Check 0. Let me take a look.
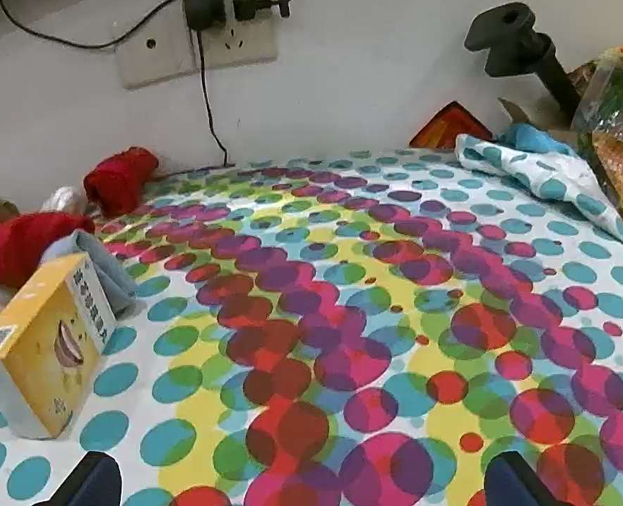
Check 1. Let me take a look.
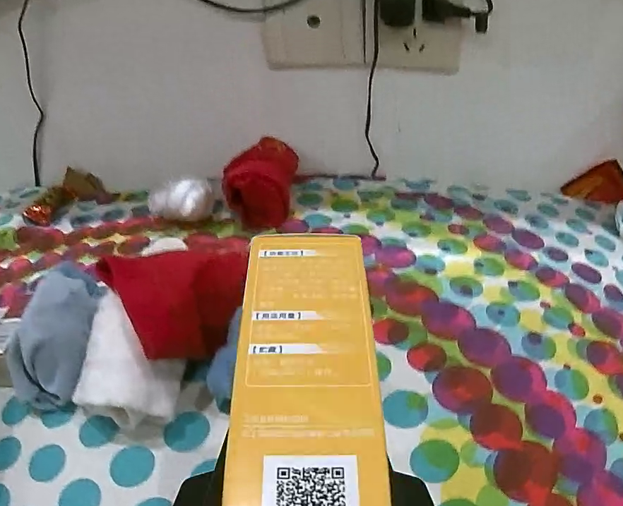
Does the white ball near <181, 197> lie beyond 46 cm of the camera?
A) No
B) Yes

A)

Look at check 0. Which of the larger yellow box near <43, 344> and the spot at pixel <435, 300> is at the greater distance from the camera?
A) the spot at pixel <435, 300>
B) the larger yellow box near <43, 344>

A)

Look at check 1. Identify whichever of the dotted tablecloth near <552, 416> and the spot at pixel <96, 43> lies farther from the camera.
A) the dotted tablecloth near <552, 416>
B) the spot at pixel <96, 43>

B)

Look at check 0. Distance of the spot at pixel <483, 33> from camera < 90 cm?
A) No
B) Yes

B)

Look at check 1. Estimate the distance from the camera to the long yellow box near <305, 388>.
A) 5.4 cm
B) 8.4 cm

B)

